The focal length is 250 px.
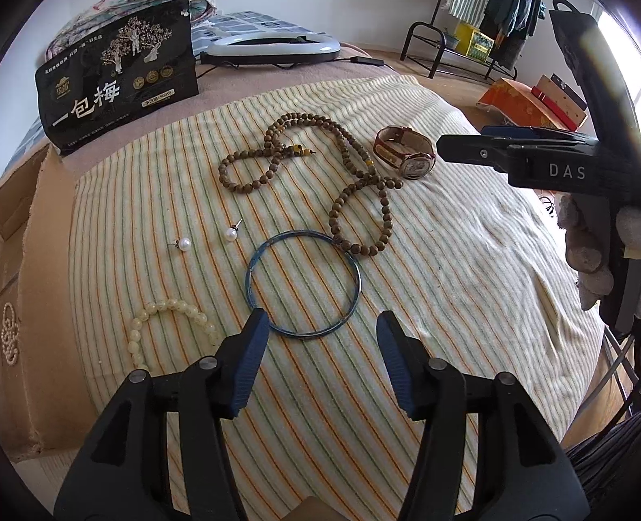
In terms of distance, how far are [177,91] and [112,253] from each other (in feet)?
0.77

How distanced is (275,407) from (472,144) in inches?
7.37

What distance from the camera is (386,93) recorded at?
0.28 meters

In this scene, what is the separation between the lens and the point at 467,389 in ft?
0.22

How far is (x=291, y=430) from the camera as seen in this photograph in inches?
4.43

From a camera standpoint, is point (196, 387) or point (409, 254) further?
point (409, 254)

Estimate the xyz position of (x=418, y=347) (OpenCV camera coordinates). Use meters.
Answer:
(0.037, 0.033, 0.085)

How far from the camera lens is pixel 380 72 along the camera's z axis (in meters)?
0.34

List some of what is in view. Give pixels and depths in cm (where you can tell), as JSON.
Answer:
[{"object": "blue bangle", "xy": [303, 284]}, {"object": "cardboard box", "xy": [48, 255]}, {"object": "bed", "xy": [461, 279], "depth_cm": 16.8}]

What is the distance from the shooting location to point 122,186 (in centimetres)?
16.6

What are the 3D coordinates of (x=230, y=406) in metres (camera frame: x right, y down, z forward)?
(-0.027, 0.045, 0.064)

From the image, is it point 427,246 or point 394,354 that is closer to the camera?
point 394,354

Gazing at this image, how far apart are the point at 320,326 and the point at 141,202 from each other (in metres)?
0.17

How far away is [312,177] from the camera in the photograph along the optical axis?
190 mm

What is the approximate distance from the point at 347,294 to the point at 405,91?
321 millimetres

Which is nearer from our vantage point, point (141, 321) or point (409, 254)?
point (141, 321)

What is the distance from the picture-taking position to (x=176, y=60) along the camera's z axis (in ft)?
0.63

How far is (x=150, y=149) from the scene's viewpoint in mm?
187
